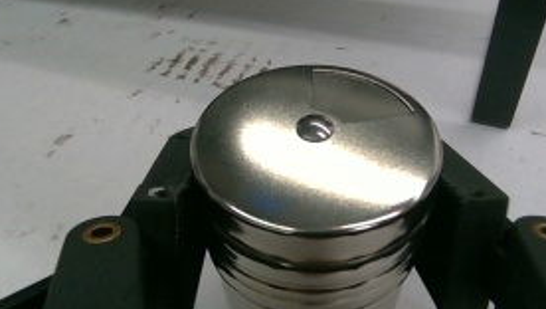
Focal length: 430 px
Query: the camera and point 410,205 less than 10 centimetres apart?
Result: Yes
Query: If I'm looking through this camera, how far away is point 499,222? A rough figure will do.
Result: I'd estimate 7 centimetres.
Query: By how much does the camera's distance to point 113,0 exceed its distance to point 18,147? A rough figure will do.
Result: Point 113,0 is 11 centimetres farther back.
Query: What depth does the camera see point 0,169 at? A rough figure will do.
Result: Looks like 20 centimetres.
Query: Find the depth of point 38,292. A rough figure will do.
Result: Estimated at 6 centimetres.
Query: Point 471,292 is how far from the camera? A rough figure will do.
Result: Looks like 8 centimetres.
